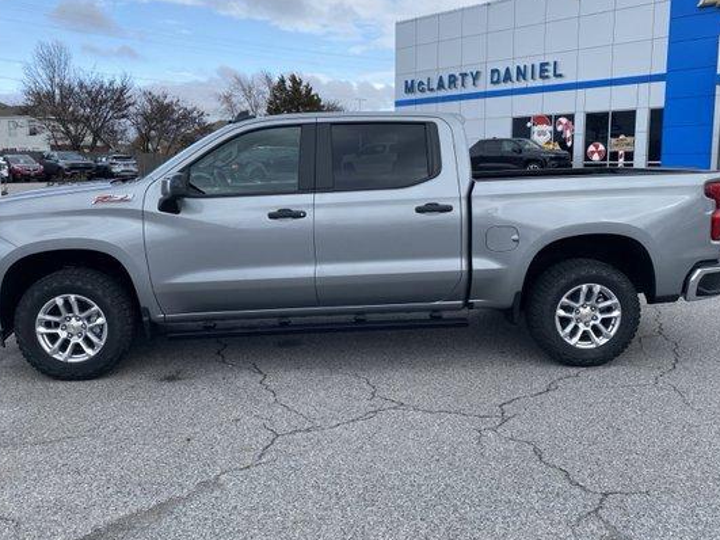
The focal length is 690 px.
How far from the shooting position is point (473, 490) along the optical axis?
345 cm

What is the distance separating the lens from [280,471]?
12.1ft

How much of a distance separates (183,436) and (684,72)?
90.3 feet

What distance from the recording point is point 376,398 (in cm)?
474

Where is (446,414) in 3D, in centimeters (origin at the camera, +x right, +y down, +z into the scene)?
(55, 92, 444)

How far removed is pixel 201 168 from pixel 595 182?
2.92 m

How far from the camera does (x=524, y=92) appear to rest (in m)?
32.0

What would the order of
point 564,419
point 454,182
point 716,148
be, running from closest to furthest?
point 564,419
point 454,182
point 716,148

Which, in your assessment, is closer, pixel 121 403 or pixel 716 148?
pixel 121 403

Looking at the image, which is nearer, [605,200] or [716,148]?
[605,200]

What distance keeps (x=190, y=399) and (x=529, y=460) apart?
2.29m

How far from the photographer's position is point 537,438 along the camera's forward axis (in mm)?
4057

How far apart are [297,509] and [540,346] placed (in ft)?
8.94

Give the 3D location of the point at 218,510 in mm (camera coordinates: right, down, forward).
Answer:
(-669, 1139, 3292)

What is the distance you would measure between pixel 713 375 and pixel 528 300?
1.44 metres

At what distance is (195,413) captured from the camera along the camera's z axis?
177 inches

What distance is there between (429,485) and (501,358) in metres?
2.23

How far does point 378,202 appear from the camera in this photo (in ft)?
16.5

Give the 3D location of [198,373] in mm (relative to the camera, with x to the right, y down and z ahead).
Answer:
(-1231, 790, 5267)

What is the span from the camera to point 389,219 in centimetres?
500

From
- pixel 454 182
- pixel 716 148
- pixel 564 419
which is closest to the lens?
pixel 564 419

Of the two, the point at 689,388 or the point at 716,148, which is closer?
the point at 689,388

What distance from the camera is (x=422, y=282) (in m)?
5.11
